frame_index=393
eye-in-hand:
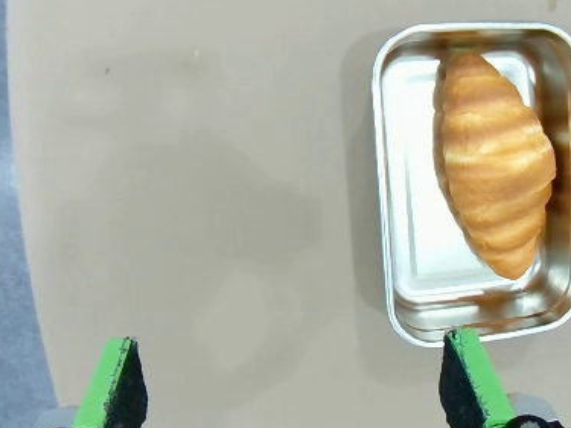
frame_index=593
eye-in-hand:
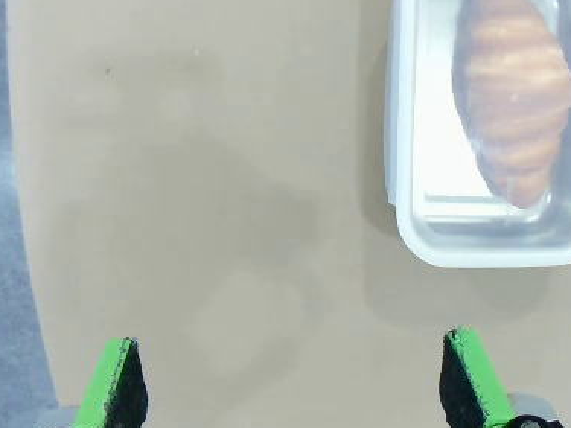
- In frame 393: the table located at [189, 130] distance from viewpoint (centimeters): 35.0
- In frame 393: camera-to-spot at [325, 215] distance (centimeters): 35.9
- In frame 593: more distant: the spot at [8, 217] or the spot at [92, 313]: spot at [8, 217]
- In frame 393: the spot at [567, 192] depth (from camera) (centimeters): 32.4
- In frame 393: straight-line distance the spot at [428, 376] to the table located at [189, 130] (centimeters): 24.1
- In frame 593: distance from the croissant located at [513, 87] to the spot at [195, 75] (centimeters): 20.7
